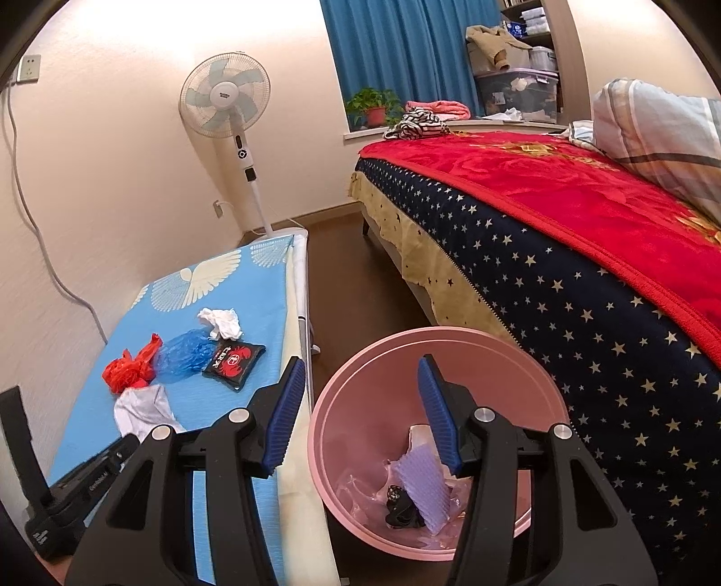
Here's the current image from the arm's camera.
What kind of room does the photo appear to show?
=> It appears to show a bedroom.
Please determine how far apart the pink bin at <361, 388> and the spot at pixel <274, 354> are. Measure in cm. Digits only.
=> 10.9
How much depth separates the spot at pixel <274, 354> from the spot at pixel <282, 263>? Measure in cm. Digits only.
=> 17.2
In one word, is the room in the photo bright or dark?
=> Bright
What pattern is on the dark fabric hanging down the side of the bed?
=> It is scattered with light gold stars.
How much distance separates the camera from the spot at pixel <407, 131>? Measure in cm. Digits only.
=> 84.9
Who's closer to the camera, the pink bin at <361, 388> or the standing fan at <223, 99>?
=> pink bin
